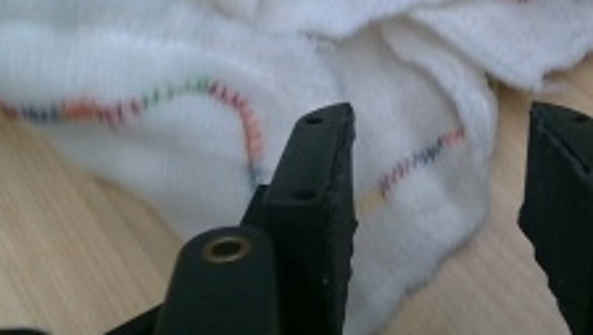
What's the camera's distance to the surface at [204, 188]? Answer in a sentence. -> In this image, the depth of the surface at [204, 188] is roughly 17.1 cm.
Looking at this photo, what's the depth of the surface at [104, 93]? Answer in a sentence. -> The camera is separated from the surface at [104, 93] by 17.5 cm.
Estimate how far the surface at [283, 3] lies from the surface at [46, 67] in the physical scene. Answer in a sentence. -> Measured in 3D, the distance from the surface at [46, 67] to the surface at [283, 3] is 7.5 cm.
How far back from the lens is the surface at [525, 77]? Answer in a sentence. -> The camera sees the surface at [525, 77] at a depth of 18.0 cm.
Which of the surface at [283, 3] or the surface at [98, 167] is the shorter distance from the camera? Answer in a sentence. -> Comparing the surface at [283, 3] with the surface at [98, 167], the nearer to the camera is the surface at [98, 167].
